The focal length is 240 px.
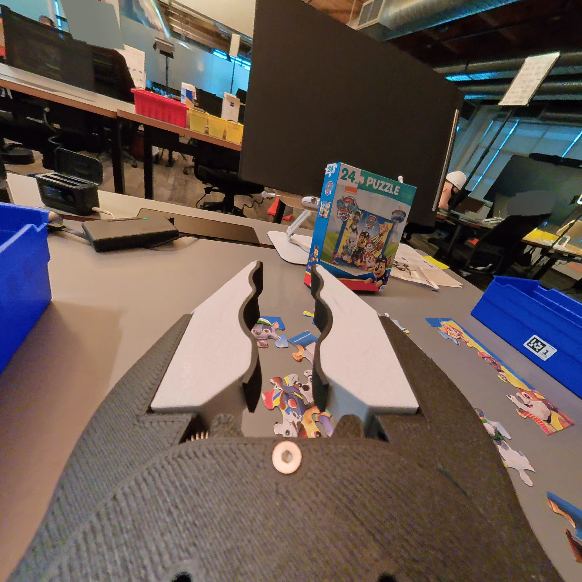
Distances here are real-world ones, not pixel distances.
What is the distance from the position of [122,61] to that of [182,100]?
4.792 feet

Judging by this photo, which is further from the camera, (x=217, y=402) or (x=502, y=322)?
(x=502, y=322)

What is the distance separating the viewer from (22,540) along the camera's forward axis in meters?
0.140

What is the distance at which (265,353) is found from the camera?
30.4cm

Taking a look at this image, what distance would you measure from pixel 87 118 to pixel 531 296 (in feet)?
6.761

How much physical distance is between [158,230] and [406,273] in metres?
0.602

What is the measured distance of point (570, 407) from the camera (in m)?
0.394

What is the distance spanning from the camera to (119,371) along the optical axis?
0.234 m

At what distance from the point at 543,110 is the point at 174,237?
7.897 meters

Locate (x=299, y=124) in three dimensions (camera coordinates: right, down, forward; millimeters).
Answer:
(15, -288, 423)

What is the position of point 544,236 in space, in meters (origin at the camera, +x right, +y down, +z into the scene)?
(3.598, -0.777, 3.469)

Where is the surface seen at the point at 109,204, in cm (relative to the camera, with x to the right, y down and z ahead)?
(-38.0, -18.1, 51.0)

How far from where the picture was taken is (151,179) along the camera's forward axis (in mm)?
1736

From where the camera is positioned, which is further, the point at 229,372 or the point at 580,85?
the point at 580,85

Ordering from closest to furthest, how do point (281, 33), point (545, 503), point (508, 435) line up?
point (545, 503) → point (508, 435) → point (281, 33)

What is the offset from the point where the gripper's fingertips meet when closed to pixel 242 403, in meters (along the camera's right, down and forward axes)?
(-0.014, 0.047, -0.081)

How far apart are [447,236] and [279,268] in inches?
114.20

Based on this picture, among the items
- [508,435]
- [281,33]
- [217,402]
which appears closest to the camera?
[217,402]

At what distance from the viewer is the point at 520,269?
3.977 meters

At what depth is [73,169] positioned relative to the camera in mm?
451

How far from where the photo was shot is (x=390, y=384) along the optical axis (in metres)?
0.069

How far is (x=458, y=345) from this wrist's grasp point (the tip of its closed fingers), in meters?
0.446

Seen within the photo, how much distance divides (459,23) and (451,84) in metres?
5.546

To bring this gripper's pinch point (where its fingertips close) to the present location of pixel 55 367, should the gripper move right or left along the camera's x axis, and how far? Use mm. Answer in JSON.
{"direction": "left", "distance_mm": 212}

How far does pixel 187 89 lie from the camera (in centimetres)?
166.7

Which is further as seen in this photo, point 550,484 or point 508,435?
point 508,435

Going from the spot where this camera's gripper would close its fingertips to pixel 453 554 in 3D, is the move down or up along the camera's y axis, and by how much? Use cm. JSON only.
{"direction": "down", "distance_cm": 5.6}
